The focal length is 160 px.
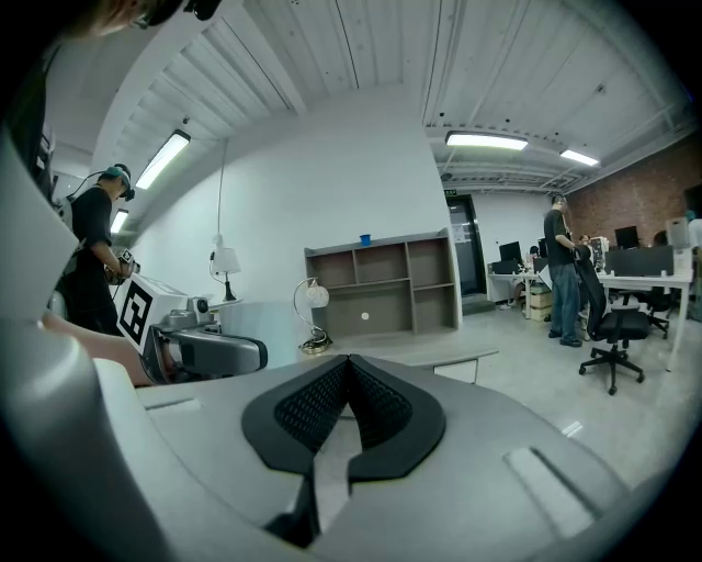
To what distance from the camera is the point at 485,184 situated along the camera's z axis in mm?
2823

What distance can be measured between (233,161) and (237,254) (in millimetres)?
1040

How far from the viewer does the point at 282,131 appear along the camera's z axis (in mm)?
1204

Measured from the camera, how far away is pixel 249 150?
4.186 feet

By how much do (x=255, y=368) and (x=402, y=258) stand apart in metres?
1.033

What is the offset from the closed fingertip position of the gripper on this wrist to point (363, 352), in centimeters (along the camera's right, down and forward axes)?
(6.8, 33.7, 69.2)

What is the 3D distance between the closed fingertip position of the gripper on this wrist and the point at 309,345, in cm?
88.1

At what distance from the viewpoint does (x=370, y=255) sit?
1081mm

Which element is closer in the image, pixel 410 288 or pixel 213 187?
pixel 410 288

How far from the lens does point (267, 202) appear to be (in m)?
1.223

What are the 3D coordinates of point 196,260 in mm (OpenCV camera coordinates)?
(-1678, -169, 1409)

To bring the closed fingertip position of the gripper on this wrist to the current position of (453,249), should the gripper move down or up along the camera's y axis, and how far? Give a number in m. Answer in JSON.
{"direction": "up", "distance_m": 0.225}

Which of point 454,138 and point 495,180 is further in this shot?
point 495,180

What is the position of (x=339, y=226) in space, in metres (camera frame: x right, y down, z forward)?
(-0.084, -0.342, 1.111)

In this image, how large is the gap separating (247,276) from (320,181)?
38.16 inches

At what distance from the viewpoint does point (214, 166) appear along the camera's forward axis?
4.533ft

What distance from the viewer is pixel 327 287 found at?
105.1 cm

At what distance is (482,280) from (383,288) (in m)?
3.665

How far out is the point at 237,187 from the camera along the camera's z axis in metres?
1.294

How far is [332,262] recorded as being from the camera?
1122 millimetres

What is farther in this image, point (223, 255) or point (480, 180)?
point (480, 180)

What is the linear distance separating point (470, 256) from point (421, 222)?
3.319m

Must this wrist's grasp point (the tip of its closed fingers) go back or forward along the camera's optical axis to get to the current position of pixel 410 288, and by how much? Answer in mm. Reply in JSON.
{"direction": "forward", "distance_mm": 809}

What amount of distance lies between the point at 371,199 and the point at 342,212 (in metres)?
0.216

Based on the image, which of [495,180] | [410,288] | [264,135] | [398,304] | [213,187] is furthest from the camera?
[495,180]

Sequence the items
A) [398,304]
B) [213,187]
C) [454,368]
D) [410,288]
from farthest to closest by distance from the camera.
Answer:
1. [213,187]
2. [398,304]
3. [410,288]
4. [454,368]

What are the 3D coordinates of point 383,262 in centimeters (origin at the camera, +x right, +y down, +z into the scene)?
(20.7, -8.8, 106.6)
